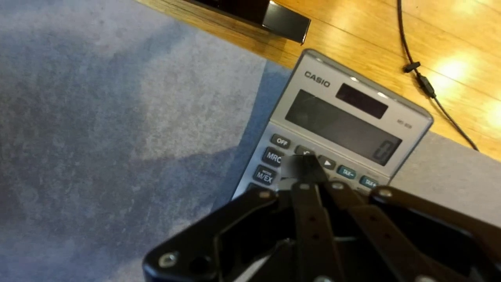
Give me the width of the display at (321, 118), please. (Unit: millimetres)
22
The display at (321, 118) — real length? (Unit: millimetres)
82
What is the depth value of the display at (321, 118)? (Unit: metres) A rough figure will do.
0.20
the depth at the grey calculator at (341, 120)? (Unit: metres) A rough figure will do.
0.20
